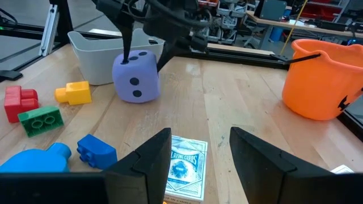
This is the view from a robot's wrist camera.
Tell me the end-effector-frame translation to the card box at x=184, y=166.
left by 0.8 centimeters, down by 10.5 centimeters, forward by 9.7 centimeters

